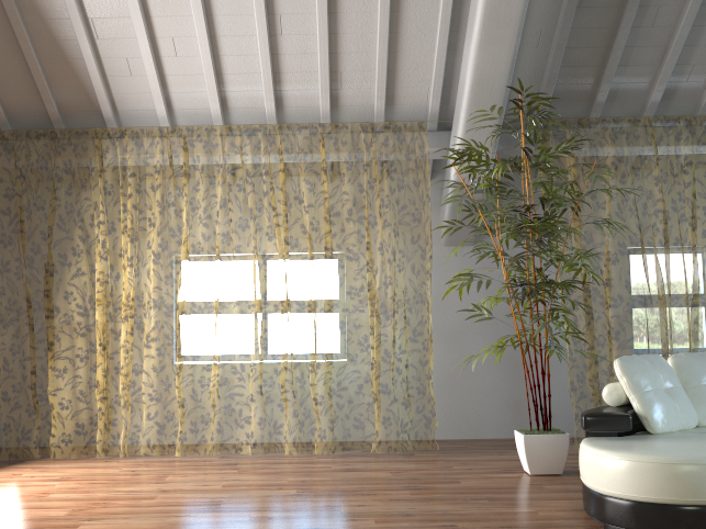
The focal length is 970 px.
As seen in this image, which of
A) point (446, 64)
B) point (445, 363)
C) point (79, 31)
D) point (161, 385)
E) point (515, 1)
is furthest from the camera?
point (161, 385)

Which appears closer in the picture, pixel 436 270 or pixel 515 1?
pixel 515 1

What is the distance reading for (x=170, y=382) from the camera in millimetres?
15539

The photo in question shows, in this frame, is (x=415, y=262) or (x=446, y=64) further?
(x=415, y=262)

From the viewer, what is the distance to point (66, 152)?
16461 millimetres

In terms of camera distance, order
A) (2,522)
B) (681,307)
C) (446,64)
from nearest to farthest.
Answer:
(2,522)
(446,64)
(681,307)

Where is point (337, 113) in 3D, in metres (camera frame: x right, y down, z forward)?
(-0.12, -1.20, 7.73)

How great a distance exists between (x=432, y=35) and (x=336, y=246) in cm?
784

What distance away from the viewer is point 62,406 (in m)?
16.1

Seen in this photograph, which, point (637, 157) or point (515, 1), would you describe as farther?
point (637, 157)

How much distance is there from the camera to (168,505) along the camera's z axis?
5408 millimetres

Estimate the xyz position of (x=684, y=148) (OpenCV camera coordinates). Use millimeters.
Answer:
(4238, -1484, 12549)

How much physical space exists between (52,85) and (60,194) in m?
9.68

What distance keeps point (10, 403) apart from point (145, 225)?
3.85 meters

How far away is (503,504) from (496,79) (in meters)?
2.84

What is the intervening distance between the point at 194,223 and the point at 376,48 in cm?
912

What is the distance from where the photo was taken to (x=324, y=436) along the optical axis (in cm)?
1410

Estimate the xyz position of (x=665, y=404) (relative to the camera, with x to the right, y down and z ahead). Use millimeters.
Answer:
(1639, 732, 5174)

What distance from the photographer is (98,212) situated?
1639 cm

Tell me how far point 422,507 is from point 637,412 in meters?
1.24

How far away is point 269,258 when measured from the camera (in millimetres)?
14757

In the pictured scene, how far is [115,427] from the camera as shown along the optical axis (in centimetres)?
1585

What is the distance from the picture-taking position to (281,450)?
14.3m
